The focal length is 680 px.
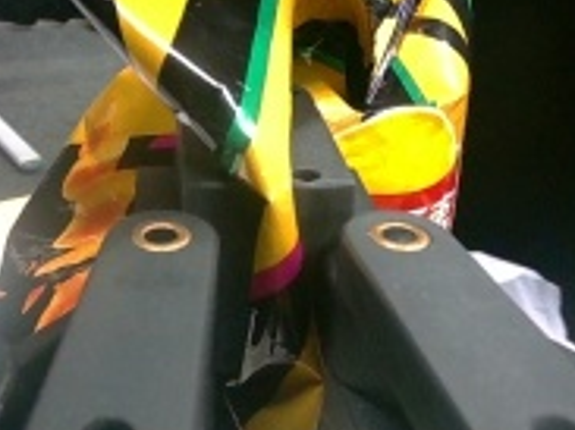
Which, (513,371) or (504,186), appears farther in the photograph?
(504,186)

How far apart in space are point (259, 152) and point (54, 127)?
6.608ft

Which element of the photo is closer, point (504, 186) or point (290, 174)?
point (290, 174)

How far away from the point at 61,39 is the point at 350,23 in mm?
2614

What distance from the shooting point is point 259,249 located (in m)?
0.087

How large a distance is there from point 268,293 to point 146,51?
3.7 centimetres

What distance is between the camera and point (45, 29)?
8.285ft

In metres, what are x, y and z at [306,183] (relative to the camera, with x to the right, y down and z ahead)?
(0.002, -0.004, 0.088)

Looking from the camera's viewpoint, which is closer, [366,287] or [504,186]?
[366,287]

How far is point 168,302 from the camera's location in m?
0.066

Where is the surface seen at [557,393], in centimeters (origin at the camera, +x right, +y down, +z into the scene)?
(2.1, 1.4, 5.9)

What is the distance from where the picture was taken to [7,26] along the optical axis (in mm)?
2434

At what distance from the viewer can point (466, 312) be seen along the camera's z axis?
0.068m

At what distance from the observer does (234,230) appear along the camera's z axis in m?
0.087

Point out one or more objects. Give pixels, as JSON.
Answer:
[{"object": "crumpled bag", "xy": [234, 70]}]

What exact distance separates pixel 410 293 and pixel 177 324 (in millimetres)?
23

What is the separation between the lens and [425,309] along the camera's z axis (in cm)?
6.8

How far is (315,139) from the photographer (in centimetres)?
9.7
